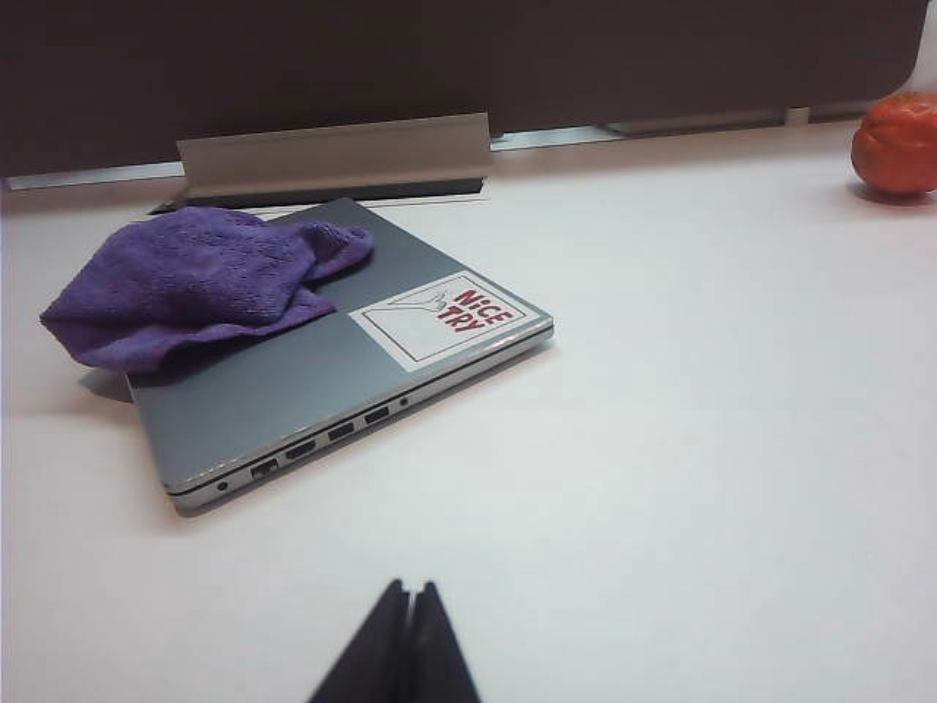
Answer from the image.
- the fuzzy purple rag camera distance: 41.8 cm
- fingertips → the thin silver-grey laptop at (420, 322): 32.5 cm
